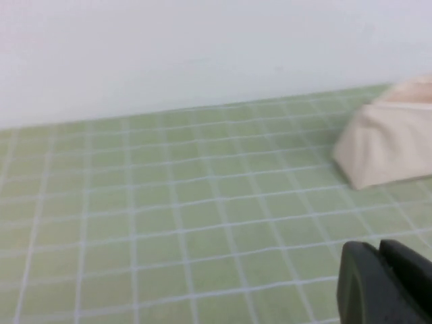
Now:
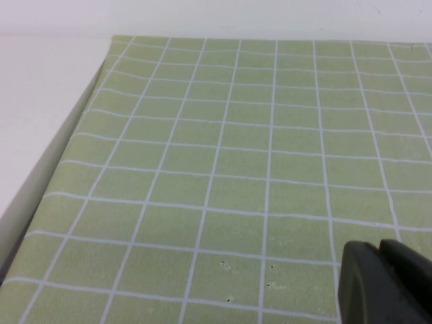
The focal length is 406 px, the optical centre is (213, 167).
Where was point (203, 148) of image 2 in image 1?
[67, 250]
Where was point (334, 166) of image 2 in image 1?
[190, 241]
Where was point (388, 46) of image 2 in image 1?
[223, 108]
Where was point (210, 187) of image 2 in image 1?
[78, 293]
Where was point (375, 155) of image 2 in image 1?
[222, 222]
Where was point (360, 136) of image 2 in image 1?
[209, 206]
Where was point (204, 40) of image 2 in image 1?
[54, 126]
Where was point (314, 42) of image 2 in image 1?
[159, 113]
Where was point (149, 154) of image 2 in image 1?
[11, 270]
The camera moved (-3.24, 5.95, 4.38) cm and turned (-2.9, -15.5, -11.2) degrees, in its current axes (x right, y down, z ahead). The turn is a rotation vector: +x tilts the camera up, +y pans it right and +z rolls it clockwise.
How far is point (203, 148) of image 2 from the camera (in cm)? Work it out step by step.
Match in image 1: (67, 250)
Lens distortion: small
With the camera's turn undone = (67, 250) rotated by (2.9, 15.5, 11.2) degrees = (172, 207)
Parallax in y = 207 - 148 = 59 px
Pixels from centre = 207 - 167 = 40 px
Depth = (focal length * move down - pixels from centre * move ahead) / parallax = (406 * 5.95 - 40 * 4.38) / 59 = (2415.7 - 175.2) / 59 = 2240.5 / 59 = 38.0 cm
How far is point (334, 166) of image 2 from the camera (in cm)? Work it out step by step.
Match in image 1: (190, 241)
Lens distortion: small
With the camera's turn undone = (190, 241) rotated by (2.9, 15.5, 11.2) degrees = (288, 226)
Parallax in y = 226 - 166 = 60 px
Pixels from centre = 226 - 167 = 59 px
Depth = (focal length * move down - pixels from centre * move ahead) / parallax = (406 * 5.95 - 59 * 4.38) / 60 = (2415.7 - 258.42) / 60 = 2157.28 / 60 = 36.0 cm
